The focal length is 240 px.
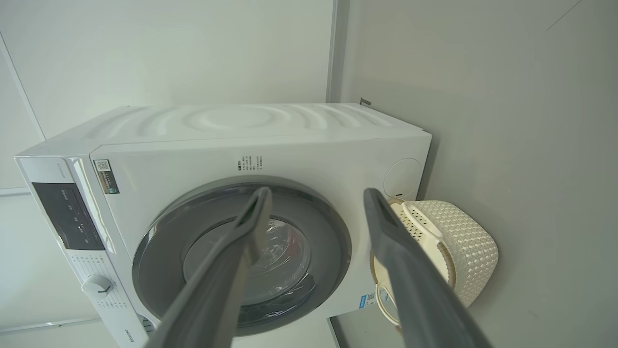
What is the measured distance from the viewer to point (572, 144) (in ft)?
0.958

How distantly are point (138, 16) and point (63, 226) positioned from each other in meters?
0.661

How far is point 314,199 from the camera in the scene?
17.22 inches

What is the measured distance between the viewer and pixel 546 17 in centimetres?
31.3

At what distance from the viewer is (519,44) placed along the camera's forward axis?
0.352 metres

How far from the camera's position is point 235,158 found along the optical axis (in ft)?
1.321

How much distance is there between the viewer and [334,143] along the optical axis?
431 mm

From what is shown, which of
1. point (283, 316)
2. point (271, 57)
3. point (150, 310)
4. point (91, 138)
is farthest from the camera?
point (271, 57)

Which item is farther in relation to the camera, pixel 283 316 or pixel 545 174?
pixel 283 316

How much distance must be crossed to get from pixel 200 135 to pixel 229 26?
550 millimetres

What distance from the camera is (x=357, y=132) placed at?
1.542ft

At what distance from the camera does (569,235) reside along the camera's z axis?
29.5 cm

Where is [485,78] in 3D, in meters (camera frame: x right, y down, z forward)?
(0.318, -0.168, 0.416)

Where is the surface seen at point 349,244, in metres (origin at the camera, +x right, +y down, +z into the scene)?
(0.091, 0.156, 0.513)

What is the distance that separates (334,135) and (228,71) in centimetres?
57.8

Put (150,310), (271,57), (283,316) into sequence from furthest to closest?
(271,57), (283,316), (150,310)

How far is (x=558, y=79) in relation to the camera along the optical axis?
0.998 feet

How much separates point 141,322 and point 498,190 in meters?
0.763

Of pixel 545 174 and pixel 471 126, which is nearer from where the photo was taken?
pixel 545 174

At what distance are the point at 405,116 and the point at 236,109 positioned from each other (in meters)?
0.437

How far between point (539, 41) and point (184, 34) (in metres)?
0.883

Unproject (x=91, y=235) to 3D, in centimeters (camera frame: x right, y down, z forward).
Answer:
(-36.8, 10.7, 39.4)

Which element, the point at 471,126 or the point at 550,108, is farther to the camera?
the point at 471,126
